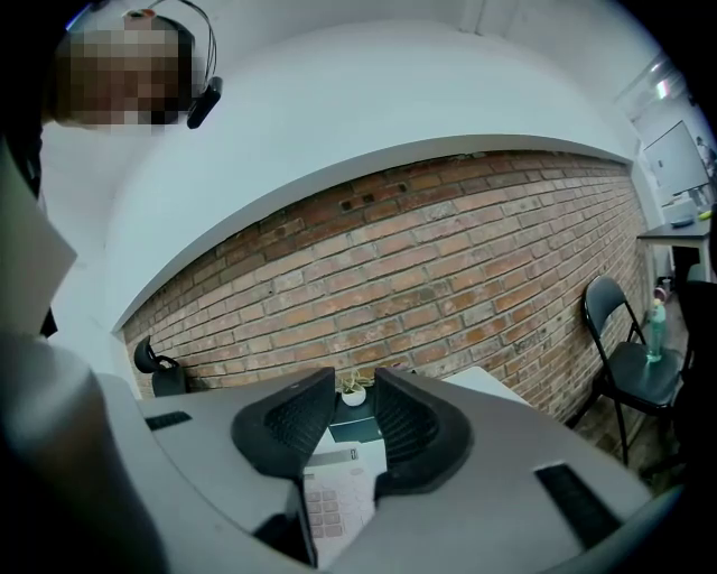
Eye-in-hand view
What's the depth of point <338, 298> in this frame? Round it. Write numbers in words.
Fifty-two centimetres.
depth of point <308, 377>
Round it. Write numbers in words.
Nine centimetres.
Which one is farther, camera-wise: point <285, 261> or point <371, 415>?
Point <285, 261>.
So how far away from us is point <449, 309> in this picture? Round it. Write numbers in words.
Forty-eight centimetres.
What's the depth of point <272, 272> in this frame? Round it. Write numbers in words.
Fifty-five centimetres.
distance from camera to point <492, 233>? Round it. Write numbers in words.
Forty-seven centimetres.
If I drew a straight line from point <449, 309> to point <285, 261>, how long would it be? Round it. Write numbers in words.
Fifty-six centimetres.
